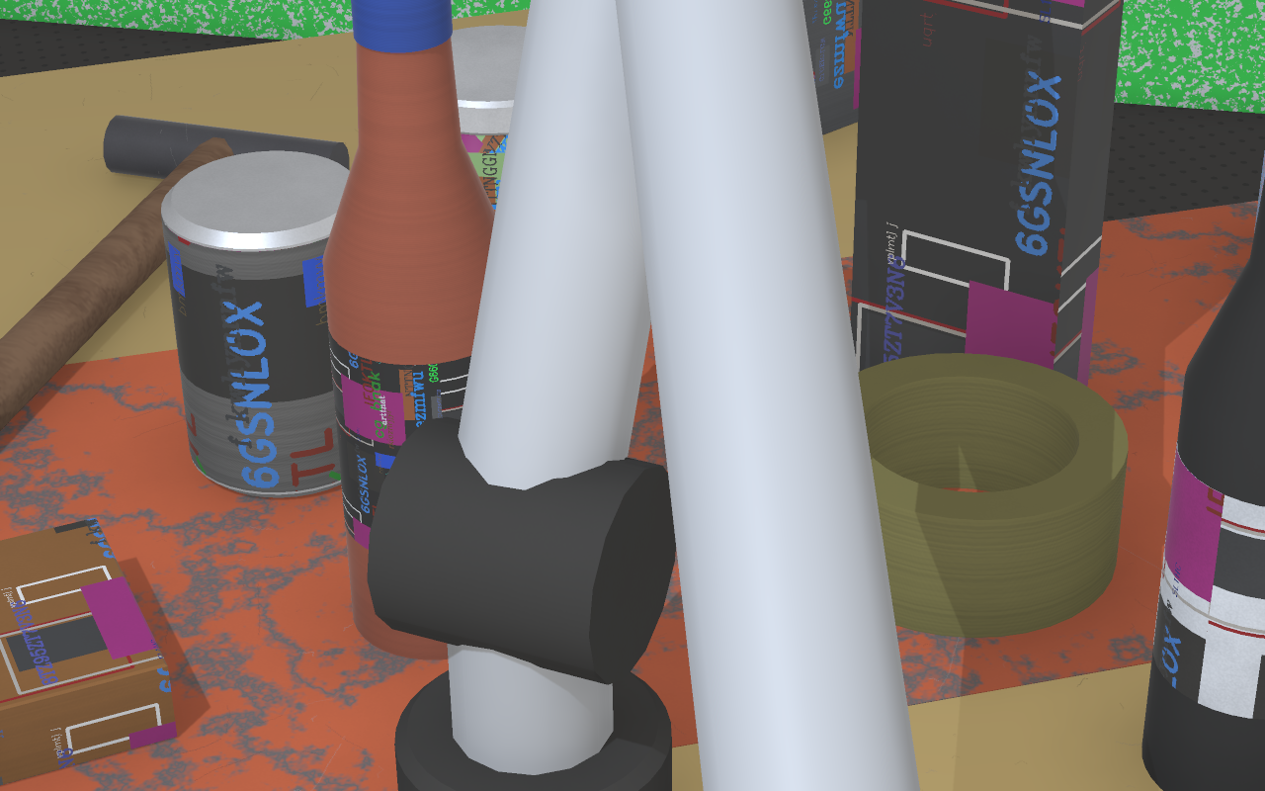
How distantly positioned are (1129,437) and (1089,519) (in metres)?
0.124

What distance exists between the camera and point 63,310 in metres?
1.017

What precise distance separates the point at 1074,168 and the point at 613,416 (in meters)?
0.266

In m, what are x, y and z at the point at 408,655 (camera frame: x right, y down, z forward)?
(-0.075, 0.087, 0.856)

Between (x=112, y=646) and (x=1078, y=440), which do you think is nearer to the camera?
(x=112, y=646)

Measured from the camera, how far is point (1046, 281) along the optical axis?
36.69 inches

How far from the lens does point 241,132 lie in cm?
115.1

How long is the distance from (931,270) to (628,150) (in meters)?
0.281

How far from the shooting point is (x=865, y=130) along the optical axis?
947 mm

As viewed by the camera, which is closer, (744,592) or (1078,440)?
(744,592)

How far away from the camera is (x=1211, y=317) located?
3.440 feet

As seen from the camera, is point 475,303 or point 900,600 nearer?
point 475,303

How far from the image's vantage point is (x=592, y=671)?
712 millimetres

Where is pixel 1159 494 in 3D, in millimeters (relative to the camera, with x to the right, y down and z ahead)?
(194, 37, 936)

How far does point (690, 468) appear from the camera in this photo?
59.7 cm

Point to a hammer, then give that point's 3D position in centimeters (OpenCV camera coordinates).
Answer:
[125,245], at (-21.2, -6.3, 106.3)

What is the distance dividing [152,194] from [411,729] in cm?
40.9

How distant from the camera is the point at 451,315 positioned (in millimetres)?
790
